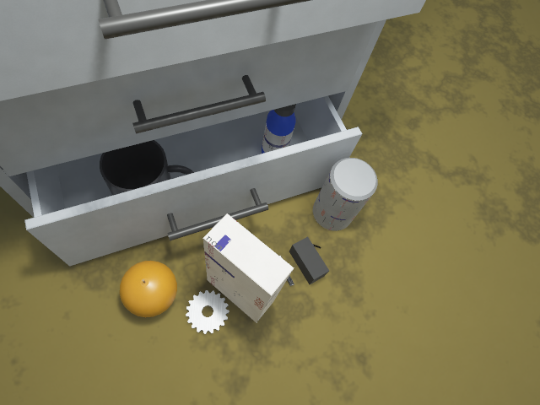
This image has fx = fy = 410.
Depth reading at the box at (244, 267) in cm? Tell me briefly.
The depth of the box at (244, 267) is 41.7 cm.
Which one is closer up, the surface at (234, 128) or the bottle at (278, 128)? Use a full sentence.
Comparing the surface at (234, 128) with the bottle at (278, 128), the nearer to the camera is the bottle at (278, 128).
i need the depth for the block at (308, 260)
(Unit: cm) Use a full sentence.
From the viewpoint of this photo, the block at (308, 260) is 58.7 cm away.
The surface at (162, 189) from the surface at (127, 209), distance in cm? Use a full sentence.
Between the surface at (162, 189) and the surface at (127, 209), the distance is 5.0 cm.
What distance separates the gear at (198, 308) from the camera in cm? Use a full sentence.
Measured from the camera, the gear at (198, 308) is 56.4 cm away.
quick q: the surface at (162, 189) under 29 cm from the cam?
Nope.
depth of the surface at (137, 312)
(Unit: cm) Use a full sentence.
By my estimate, the surface at (137, 312) is 51.5 cm from the camera.
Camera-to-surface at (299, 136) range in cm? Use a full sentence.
The camera is separated from the surface at (299, 136) by 69.3 cm.
